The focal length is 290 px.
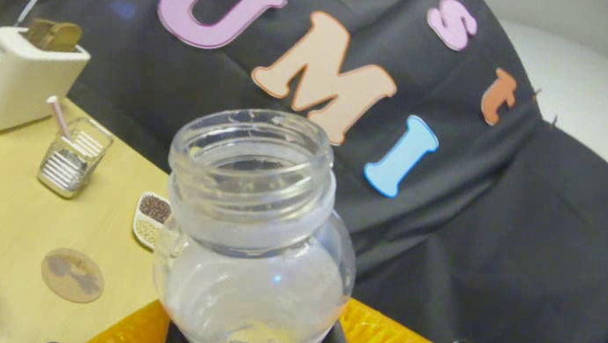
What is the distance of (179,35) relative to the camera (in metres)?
0.674

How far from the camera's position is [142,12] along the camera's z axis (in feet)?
2.034

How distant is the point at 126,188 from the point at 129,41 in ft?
1.711

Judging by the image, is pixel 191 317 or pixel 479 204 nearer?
pixel 191 317

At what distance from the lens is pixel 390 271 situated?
995mm

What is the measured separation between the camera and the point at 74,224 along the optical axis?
310mm

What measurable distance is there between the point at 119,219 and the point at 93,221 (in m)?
0.055

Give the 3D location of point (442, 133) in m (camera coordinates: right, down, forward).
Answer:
(0.512, -0.161, 0.969)

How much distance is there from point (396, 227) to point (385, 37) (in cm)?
72.8

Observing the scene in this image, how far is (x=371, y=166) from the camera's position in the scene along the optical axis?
92.9 cm

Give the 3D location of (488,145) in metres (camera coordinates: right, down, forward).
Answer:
(0.788, -0.130, 1.042)

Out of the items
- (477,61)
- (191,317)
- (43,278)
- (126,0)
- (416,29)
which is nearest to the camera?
(191,317)

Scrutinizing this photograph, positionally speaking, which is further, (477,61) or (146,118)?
(477,61)

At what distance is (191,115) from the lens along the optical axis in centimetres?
76.0

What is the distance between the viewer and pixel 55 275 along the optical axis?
0.219m

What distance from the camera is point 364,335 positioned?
0.318 feet

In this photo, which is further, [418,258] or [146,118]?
[418,258]

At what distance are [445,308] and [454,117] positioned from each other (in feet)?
2.576

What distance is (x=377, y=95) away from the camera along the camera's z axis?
0.863 m

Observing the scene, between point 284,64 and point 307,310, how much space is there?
2.586ft

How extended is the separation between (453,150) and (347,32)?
2.040 feet

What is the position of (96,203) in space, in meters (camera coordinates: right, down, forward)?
(-0.336, 0.059, 0.383)

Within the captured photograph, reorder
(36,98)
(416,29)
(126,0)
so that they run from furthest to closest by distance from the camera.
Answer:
(416,29), (126,0), (36,98)
